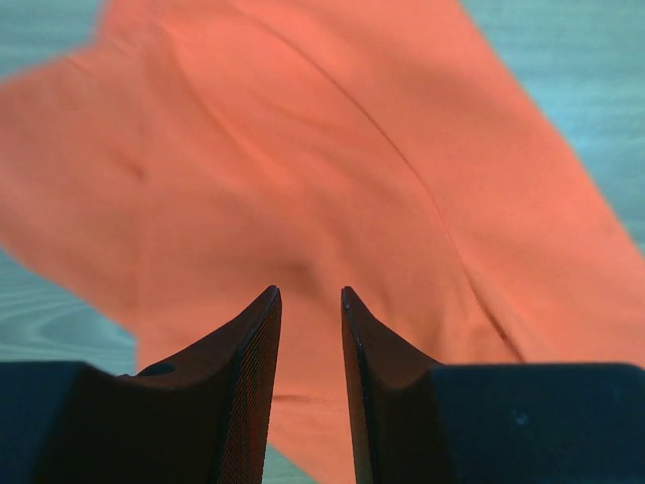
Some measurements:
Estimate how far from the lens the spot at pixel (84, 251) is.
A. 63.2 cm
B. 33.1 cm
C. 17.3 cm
C.
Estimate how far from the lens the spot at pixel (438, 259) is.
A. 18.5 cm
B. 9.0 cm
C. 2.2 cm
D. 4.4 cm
A.
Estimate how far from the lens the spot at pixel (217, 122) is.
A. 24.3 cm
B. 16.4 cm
B.
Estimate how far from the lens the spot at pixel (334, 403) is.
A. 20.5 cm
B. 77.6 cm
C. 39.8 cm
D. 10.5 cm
A.
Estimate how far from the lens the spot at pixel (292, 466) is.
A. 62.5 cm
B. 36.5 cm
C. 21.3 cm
C.
